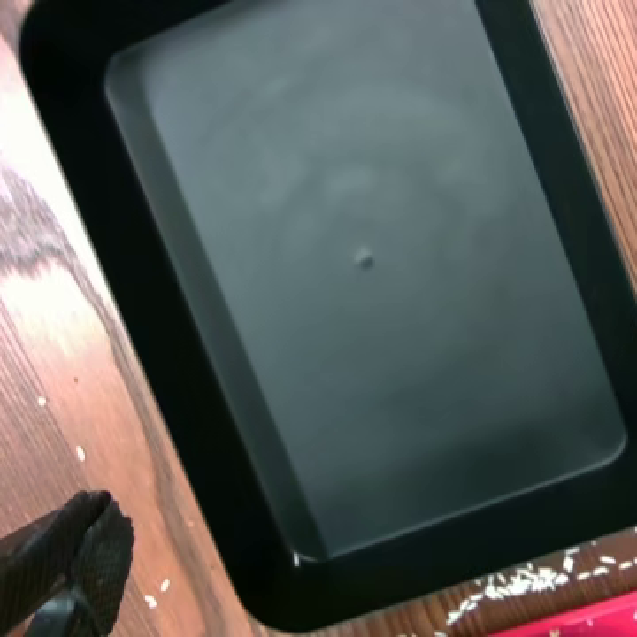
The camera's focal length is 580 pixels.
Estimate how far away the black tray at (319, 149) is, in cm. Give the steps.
Real span ≈ 19.3 cm
Edge pixels: (131, 337), (587, 171)
Apparent span = sqrt((587 - 131)^2 + (337 - 171)^2) = 485 px
Distance = focal length * real span / apparent span = 580 * 19.3 / 485 = 23.1 cm
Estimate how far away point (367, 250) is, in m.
0.258
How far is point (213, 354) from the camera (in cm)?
26.6
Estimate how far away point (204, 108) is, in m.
0.257
